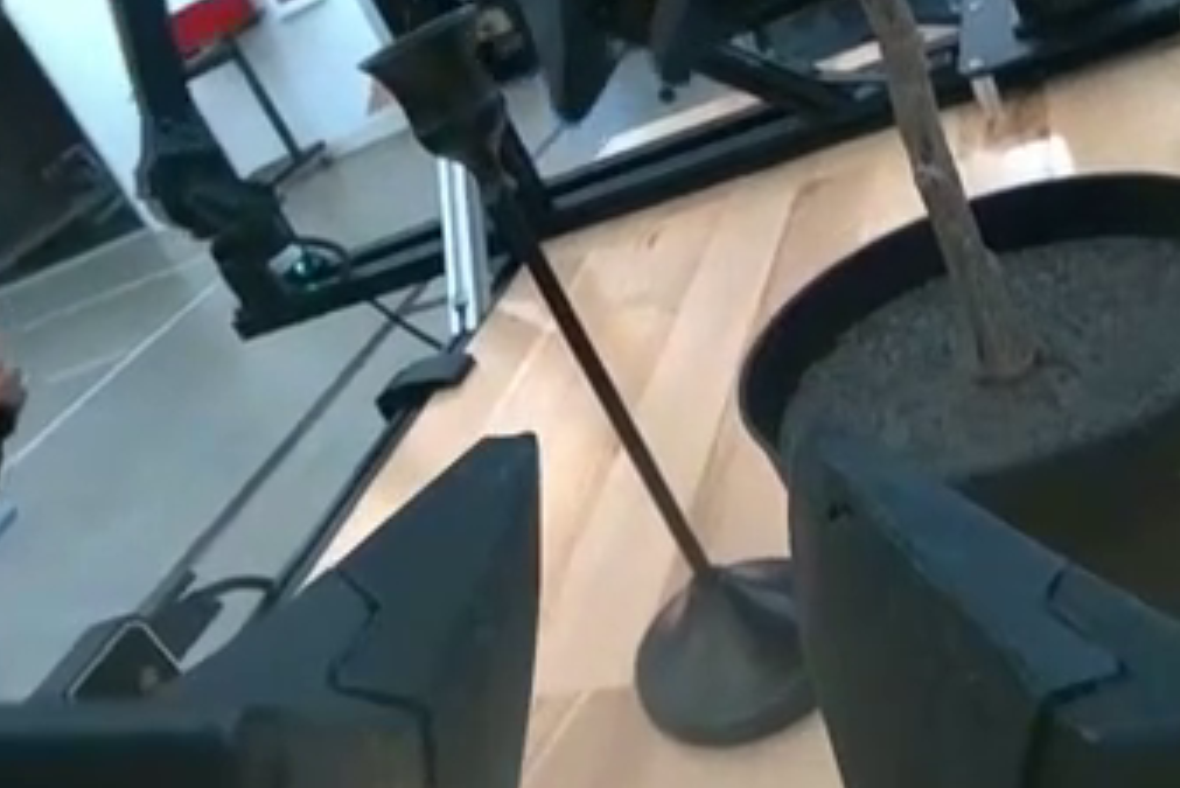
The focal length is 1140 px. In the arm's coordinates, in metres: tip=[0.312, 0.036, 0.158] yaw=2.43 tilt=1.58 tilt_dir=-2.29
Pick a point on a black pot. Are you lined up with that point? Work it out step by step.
Black pot: pixel (1150, 499)
Where the gripper would land, going straight down: below the picture
Offset right in the picture ~ 0.064 m
Offset up in the picture ~ 0.086 m
Picture right, in the arm's axes = (cos(yaw), sin(yaw)) = (cos(2.43), sin(2.43)) = (-0.757, 0.653)
Picture up, in the arm's axes = (-sin(yaw), cos(yaw)) = (-0.653, -0.757)
Move = offset right * picture right + offset up * picture up = 0.064 * (-0.757, 0.653) + 0.086 * (-0.653, -0.757) = (-0.105, -0.023) m
Target = tip + move = (0.312, 0.036) + (-0.105, -0.023) = (0.207, 0.013) m
Length of the move = sqrt((-0.105)**2 + (-0.023)**2) = 0.107 m
Lined up (within 0.02 m)? 0.107 >= 0.02, so no
